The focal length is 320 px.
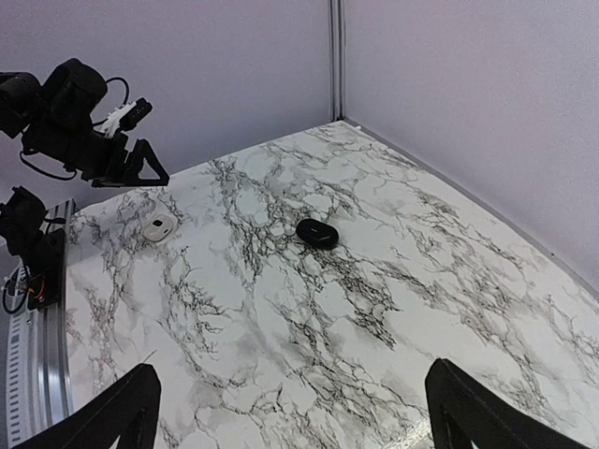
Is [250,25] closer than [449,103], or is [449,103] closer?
[449,103]

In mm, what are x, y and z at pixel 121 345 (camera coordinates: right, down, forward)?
(-222, 161, 360)

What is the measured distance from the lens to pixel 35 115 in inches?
11.23

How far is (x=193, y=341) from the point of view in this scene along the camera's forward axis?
365 mm

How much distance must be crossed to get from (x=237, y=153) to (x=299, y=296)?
418 mm

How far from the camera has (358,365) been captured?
330mm

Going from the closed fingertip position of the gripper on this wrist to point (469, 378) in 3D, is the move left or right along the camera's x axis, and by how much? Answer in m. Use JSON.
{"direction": "right", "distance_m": 0.050}

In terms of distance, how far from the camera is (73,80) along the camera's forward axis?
0.28 meters

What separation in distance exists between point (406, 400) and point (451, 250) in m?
0.25

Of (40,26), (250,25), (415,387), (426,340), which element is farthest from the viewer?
(250,25)

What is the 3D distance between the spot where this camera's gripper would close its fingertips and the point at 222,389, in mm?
270

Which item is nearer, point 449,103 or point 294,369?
point 294,369

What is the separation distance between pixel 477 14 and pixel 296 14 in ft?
1.39

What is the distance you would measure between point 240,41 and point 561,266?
771 millimetres

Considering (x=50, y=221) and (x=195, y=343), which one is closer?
(x=195, y=343)

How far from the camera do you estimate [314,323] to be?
37.8cm

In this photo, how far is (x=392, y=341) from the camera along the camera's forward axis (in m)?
0.35

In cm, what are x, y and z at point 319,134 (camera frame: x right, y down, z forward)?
(6.9, -21.3, 75.7)

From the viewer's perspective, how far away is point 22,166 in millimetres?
537

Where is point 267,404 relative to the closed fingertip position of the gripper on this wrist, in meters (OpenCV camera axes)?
(-0.026, 0.140, 0.209)

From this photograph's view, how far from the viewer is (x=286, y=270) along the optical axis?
1.458 ft

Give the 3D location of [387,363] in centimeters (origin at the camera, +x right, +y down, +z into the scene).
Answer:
(10.7, 15.8, 32.8)

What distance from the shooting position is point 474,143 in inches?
20.56

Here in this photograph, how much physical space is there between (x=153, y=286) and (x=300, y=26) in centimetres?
66.0

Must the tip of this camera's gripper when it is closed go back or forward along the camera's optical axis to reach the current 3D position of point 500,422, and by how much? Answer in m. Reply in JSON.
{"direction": "back", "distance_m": 0.040}

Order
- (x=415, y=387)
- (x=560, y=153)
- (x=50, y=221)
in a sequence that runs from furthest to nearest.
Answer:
(x=50, y=221) → (x=560, y=153) → (x=415, y=387)

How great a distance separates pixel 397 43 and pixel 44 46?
0.72 meters
